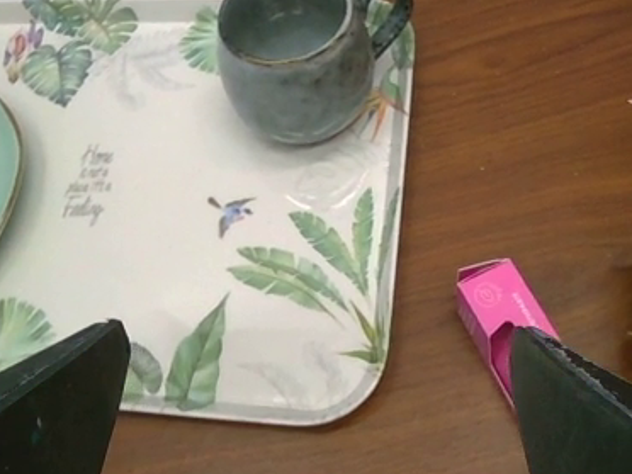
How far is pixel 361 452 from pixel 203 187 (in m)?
0.197

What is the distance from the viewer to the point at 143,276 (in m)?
0.420

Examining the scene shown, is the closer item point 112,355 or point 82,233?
point 112,355

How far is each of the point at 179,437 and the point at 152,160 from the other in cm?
18.7

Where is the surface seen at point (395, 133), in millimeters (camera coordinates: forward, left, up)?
(433, -52, 68)

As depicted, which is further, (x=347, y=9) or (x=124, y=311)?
(x=124, y=311)

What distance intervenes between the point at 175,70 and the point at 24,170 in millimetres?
128

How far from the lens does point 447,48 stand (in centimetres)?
46.9

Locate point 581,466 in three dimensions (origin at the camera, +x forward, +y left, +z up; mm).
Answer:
(102, -42, -36)

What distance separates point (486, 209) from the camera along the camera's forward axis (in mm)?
408

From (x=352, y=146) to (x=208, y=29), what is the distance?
0.160 m

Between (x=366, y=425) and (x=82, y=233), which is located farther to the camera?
(x=82, y=233)

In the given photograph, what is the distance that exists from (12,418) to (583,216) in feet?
1.195

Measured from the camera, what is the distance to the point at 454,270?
1.295ft

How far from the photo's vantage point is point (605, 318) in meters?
0.367

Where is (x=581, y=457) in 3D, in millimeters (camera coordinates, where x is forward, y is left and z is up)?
(102, -42, -35)

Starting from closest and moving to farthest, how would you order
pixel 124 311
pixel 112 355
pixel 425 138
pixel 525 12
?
pixel 112 355 → pixel 124 311 → pixel 425 138 → pixel 525 12

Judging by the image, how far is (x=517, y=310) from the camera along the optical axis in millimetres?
339

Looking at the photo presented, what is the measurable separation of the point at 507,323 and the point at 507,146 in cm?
13.6

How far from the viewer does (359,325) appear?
1.263 ft

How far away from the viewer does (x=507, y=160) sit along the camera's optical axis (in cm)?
42.1

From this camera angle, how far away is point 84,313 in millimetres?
415

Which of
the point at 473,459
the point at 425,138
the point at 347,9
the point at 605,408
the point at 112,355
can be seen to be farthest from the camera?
the point at 425,138
